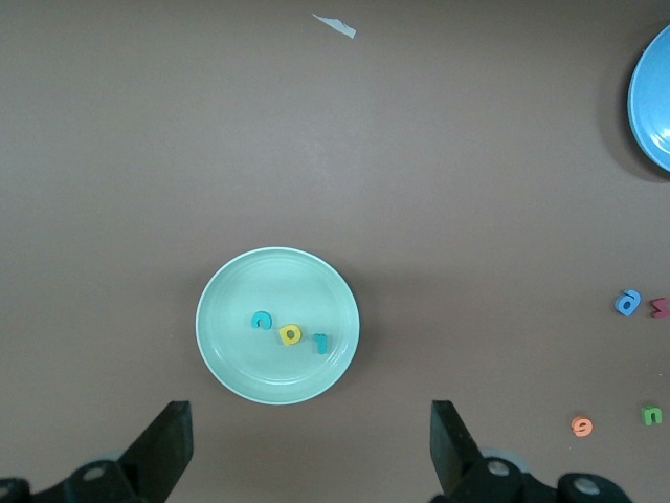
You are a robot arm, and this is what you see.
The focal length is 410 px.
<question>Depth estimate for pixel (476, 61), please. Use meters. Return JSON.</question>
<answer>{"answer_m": 0.488}</answer>
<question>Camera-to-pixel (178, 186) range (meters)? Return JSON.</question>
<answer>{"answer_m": 0.492}</answer>
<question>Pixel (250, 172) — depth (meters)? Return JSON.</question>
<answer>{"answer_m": 0.494}</answer>
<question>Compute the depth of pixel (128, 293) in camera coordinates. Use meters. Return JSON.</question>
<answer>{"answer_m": 0.506}</answer>
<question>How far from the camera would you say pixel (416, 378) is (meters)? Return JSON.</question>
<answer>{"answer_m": 0.534}</answer>
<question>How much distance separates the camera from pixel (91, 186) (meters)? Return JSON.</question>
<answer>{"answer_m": 0.488}</answer>
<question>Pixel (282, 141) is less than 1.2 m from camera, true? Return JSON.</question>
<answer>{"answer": true}</answer>
